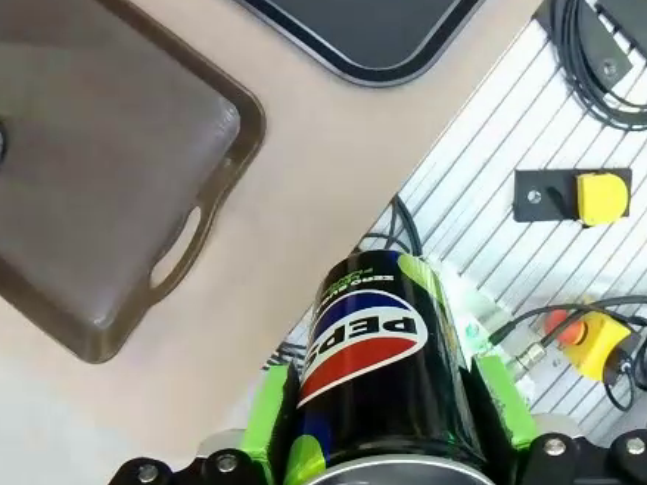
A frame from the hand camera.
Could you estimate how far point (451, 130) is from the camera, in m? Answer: Approximately 0.569 m
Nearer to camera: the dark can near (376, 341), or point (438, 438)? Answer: Point (438, 438)
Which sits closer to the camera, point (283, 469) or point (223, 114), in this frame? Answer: Point (283, 469)
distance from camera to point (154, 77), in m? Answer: Approximately 0.406 m
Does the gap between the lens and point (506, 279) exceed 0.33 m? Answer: Yes
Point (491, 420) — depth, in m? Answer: Approximately 0.113 m
